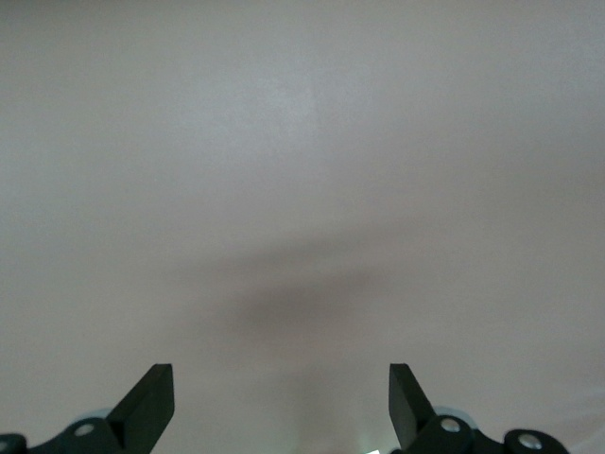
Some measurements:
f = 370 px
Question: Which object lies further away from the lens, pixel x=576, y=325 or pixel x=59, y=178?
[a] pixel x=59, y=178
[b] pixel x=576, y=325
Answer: b

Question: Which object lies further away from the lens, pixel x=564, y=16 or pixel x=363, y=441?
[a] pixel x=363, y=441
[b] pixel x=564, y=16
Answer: a

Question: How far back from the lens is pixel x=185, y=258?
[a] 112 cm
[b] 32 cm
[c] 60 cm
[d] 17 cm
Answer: c

